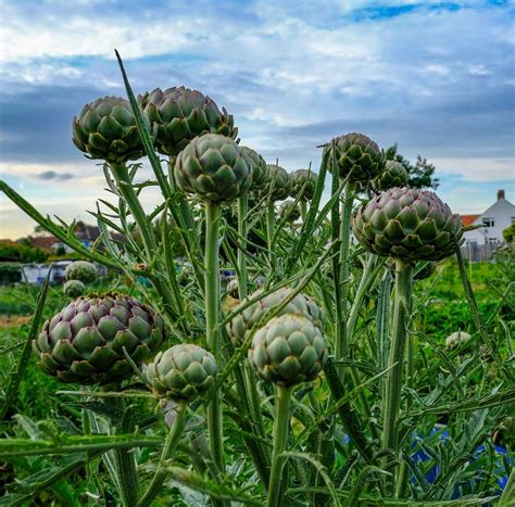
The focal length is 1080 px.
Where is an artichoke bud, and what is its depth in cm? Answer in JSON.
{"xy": [98, 339], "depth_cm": 113.6}
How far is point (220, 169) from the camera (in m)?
1.062
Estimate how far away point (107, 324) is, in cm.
114.2
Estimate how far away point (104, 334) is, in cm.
114.3
